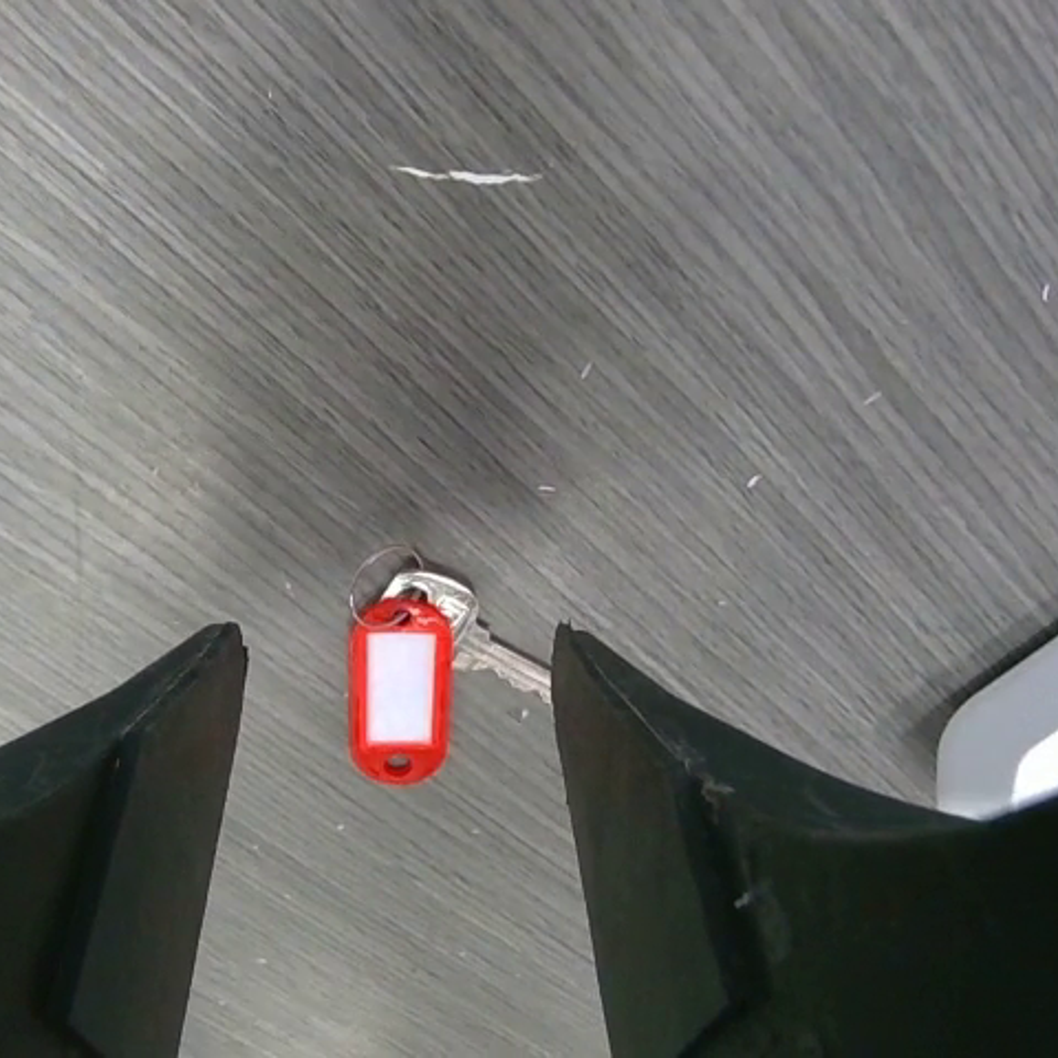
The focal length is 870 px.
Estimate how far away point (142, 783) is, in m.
0.09
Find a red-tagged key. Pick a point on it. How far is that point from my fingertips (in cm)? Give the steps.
Where the fingertips would meet: pixel (394, 642), depth ≈ 14.9 cm
Red-tagged key: pixel (402, 640), depth ≈ 18.4 cm
Forward = object depth - fingertip depth = 18.4 - 14.9 = 3.5 cm
Right of the fingertips ≈ 0.1 cm
Down from the fingertips ≈ 0.4 cm
Distance = √(forward² + right² + down²) = √(3.5² + 0.1² + 0.4²) = 3.5 cm
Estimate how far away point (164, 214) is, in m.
0.15
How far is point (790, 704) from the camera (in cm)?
20.0
